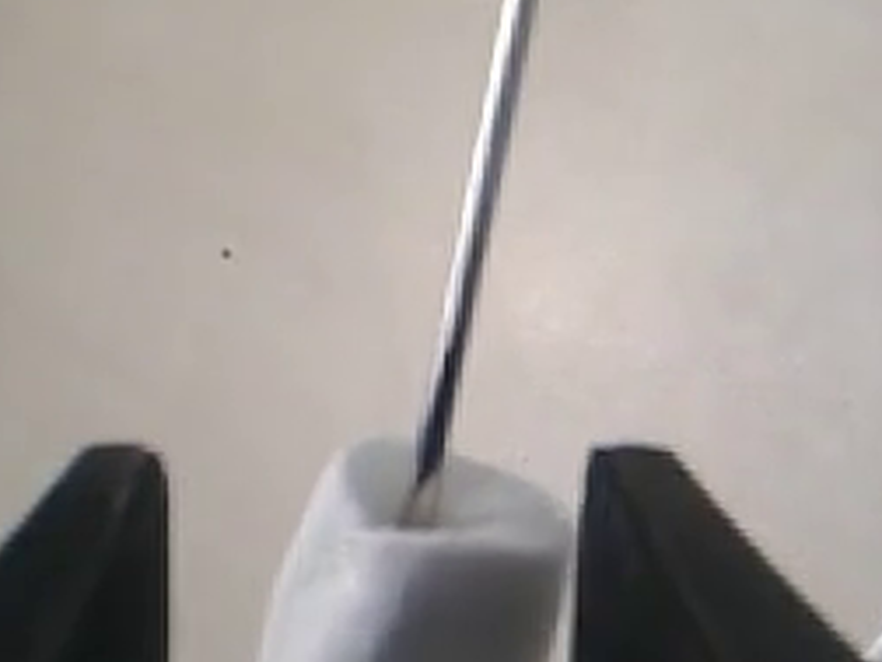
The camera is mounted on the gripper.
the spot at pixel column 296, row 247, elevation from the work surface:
0.0 cm
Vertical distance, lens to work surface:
30.8 cm
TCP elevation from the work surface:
22.3 cm
